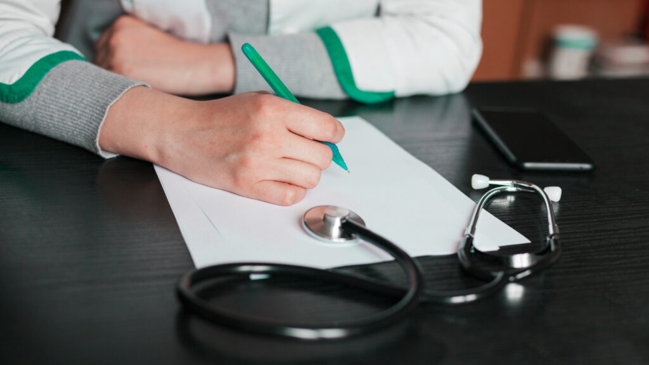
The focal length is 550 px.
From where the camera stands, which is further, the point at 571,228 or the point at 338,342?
the point at 571,228

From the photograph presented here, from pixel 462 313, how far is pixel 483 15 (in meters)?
1.59

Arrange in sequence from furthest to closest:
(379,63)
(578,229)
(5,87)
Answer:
1. (379,63)
2. (5,87)
3. (578,229)

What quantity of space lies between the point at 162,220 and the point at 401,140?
292 millimetres

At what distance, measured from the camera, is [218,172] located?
454 millimetres

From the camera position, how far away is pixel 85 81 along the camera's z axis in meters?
0.53

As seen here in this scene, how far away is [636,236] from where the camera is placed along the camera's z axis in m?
0.42

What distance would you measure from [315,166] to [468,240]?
0.47 feet

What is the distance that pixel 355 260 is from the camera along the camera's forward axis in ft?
1.18

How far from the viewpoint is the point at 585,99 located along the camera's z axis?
0.80 meters

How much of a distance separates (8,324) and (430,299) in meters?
0.23

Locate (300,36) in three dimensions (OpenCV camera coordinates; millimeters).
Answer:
(-32, -193, 719)

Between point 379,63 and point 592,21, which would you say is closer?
point 379,63

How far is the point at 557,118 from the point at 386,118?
229 millimetres

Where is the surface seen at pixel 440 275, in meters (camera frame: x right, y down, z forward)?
(0.07, 0.06, 0.35)

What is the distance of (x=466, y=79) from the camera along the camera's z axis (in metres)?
0.79

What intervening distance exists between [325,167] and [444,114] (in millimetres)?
285

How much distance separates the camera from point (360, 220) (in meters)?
0.40

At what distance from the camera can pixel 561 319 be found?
0.32m

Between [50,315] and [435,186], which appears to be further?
[435,186]

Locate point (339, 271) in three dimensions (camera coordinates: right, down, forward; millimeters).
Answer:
(9, 56, 345)

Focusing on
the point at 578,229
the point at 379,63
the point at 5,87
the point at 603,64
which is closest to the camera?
the point at 578,229

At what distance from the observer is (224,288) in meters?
0.32
